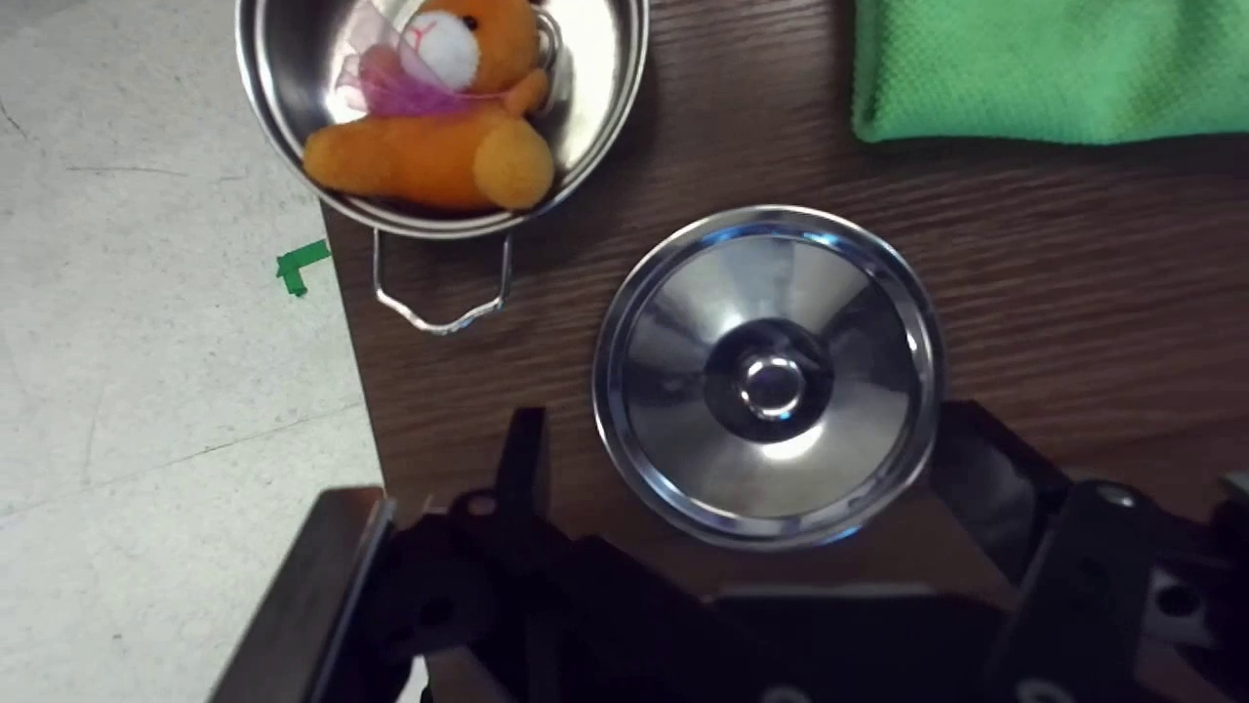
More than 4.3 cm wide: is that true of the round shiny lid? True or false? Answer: True
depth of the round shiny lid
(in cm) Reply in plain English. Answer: The distance between the lens and the round shiny lid is 20.5 cm.
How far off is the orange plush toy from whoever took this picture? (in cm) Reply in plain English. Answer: The estimated depth of the orange plush toy from the camera is 17.5 cm.
